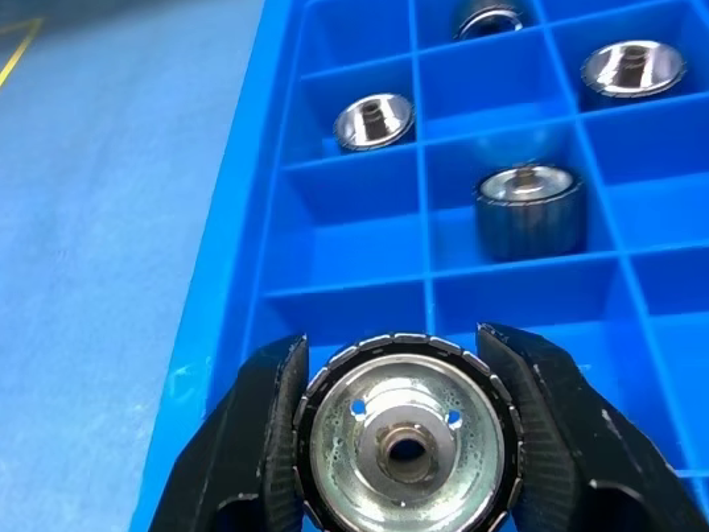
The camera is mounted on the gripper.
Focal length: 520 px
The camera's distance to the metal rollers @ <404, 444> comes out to 87 mm.
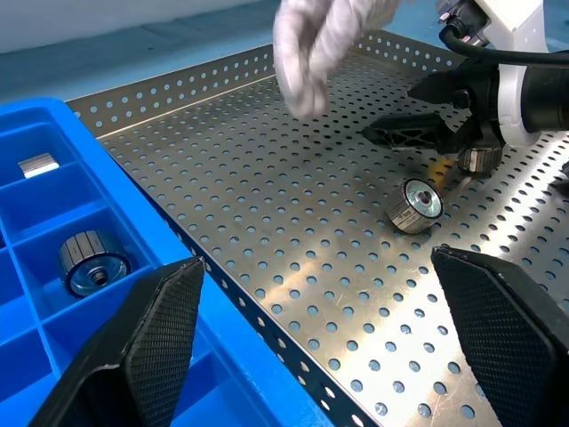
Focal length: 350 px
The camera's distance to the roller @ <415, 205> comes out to 259 mm.
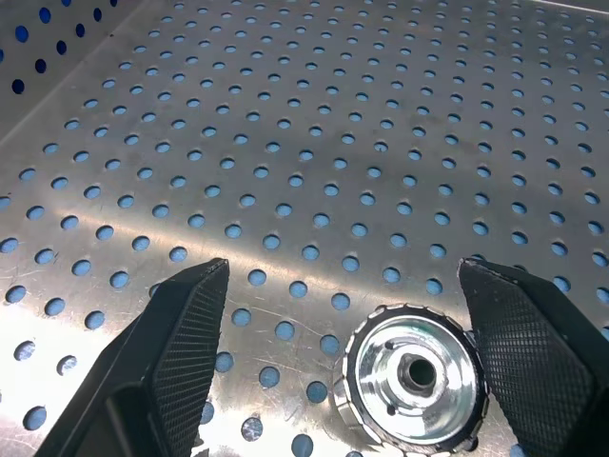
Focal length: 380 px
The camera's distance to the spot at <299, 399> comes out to 122 mm.
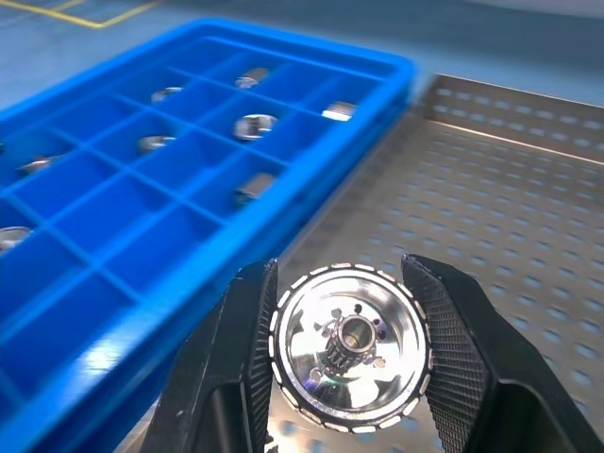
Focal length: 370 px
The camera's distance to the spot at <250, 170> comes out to 253 mm.
